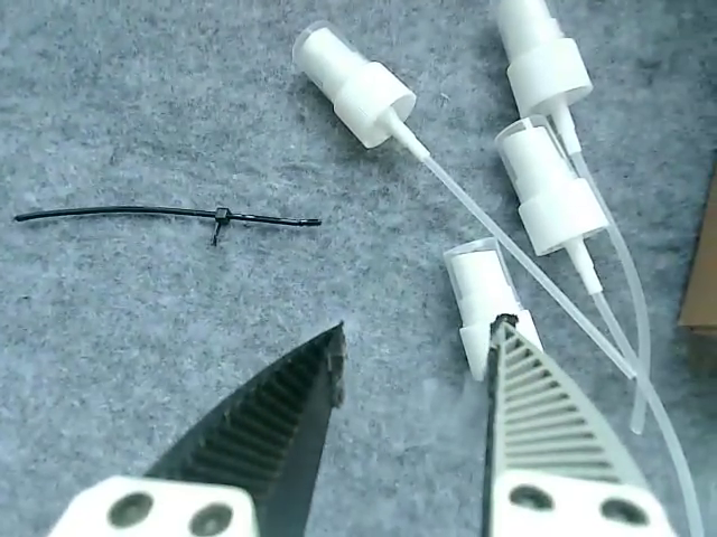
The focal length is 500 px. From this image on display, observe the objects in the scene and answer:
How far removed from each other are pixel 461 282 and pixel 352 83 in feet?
0.234

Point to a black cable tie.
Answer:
(168, 210)

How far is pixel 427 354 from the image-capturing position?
0.548 feet

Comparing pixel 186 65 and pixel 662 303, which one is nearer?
pixel 662 303

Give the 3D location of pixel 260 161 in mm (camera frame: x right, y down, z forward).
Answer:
(-34, -38, 179)

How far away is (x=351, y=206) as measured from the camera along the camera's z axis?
0.574 ft

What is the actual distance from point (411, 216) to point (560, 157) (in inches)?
1.96

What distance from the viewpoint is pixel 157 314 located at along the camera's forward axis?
0.175 meters

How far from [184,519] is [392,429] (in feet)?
0.338

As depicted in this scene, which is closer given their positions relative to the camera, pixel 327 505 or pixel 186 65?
pixel 327 505

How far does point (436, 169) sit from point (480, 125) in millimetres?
22

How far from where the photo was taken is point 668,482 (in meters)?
0.157

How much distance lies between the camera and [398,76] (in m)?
0.179

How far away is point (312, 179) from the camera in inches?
6.97

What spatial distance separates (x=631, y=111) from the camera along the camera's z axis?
17.1cm

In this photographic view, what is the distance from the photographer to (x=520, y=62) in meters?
0.159

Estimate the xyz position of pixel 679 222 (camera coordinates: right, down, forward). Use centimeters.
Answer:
(10.5, -1.5, 16.5)

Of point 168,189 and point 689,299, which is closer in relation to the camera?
point 689,299
